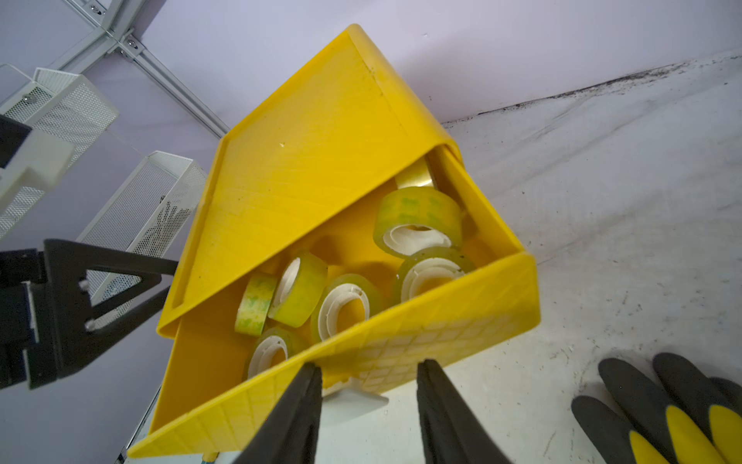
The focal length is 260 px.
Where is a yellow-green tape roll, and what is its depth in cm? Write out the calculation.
Position in the image: (418, 219)
Edges: (374, 228), (460, 211)
Size in pixels = √((460 - 374)² + (228 - 211)²) = 88 px
Real size ≈ 4.3 cm
Distance from the camera = focal length · real size / size in pixels = 260 · 4.3 / 88 = 12.7 cm
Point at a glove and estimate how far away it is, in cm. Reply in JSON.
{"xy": [661, 437], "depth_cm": 16.3}
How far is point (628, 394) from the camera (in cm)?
18.3
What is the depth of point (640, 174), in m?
0.261
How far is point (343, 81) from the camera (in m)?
0.186
